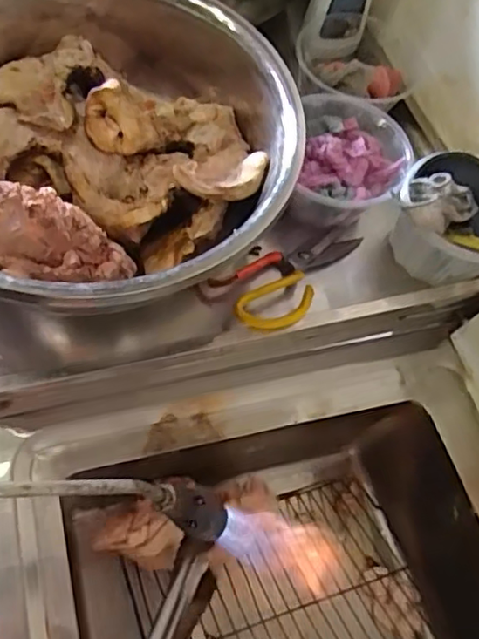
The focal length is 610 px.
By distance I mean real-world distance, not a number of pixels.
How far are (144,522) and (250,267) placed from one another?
31.1 centimetres

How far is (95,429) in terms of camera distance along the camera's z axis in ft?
2.034

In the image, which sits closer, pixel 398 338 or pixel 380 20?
pixel 398 338

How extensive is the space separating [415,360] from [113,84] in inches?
18.02

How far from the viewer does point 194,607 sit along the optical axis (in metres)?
0.634

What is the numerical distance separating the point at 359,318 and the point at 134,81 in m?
0.419

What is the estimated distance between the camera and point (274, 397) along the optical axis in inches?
26.65

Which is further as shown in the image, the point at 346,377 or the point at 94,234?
the point at 346,377

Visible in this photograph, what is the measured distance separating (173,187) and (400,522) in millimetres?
513

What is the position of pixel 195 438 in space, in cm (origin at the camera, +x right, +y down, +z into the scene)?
(-4.9, 12.1, 64.2)

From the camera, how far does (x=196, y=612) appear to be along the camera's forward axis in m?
0.631

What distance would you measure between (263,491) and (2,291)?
41.1 cm

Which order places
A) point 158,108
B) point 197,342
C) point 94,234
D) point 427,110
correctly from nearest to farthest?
point 94,234 < point 197,342 < point 158,108 < point 427,110

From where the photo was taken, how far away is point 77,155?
0.619 metres

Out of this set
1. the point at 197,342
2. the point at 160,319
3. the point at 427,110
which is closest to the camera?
the point at 197,342

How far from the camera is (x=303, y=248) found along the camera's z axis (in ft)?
2.278

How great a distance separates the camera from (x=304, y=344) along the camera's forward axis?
27.10 inches

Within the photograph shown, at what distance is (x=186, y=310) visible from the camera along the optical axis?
68.0 cm

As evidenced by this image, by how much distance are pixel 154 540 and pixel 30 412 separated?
0.207m

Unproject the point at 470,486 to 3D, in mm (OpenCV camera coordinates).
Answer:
(228, 165, 682)

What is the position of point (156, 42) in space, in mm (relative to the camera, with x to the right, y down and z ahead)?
(-118, -394, 817)

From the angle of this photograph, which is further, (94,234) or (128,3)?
(128,3)

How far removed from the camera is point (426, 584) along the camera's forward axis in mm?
803
